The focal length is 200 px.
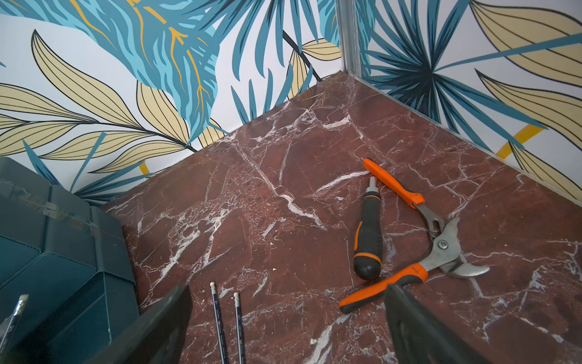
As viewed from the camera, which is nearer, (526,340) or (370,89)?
(526,340)

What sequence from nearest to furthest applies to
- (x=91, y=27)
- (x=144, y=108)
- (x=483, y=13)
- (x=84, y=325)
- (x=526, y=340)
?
1. (x=526, y=340)
2. (x=483, y=13)
3. (x=84, y=325)
4. (x=91, y=27)
5. (x=144, y=108)

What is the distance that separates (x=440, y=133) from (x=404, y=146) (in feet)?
0.209

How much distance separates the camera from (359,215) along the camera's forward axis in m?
0.325

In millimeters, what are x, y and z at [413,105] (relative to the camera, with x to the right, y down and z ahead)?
(305, -163, 488)

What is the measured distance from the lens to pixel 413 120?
0.403m

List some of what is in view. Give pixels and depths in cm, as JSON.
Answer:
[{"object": "screwdriver", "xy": [368, 239], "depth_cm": 26.5}]

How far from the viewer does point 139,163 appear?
594 millimetres

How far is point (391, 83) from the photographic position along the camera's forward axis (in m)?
0.524

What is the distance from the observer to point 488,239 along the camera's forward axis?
0.252 meters

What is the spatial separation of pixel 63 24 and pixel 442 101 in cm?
75.5

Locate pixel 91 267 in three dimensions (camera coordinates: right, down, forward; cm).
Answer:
(-30.3, 12.8, 31.9)

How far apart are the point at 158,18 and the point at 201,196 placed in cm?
36.6

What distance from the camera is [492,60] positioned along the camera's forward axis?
30.0cm

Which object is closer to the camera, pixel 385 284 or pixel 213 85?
pixel 385 284

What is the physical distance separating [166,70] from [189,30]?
103mm

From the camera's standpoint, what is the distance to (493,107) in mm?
329

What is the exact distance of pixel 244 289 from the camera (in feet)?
1.030
